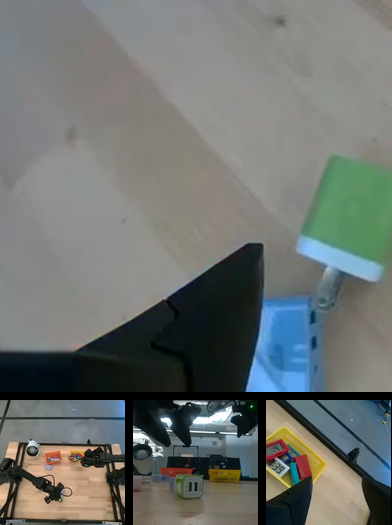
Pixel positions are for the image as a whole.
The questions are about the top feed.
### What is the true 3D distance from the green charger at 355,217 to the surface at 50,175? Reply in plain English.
Straight line: 166 millimetres.

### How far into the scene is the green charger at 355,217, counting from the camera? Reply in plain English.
150 millimetres from the camera.

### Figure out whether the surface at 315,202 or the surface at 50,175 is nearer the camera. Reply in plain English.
The surface at 315,202 is closer.

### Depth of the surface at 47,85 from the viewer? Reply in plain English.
I'd estimate 266 millimetres.

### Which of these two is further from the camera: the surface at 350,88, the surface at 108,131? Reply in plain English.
The surface at 108,131 is the more distant one.

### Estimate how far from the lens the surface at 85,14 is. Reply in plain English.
The depth is 262 millimetres.

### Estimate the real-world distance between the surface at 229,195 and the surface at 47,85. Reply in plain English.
approx 124 millimetres

